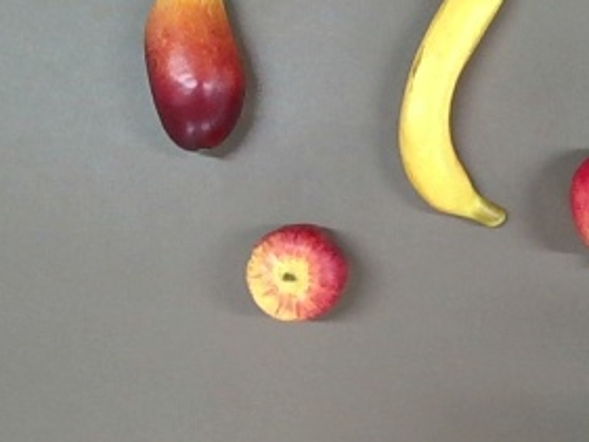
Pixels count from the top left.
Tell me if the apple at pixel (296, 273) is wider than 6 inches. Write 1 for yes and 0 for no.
0
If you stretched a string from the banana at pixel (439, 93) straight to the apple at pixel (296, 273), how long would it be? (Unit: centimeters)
16.1 centimeters
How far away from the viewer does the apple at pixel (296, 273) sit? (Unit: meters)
0.567 meters
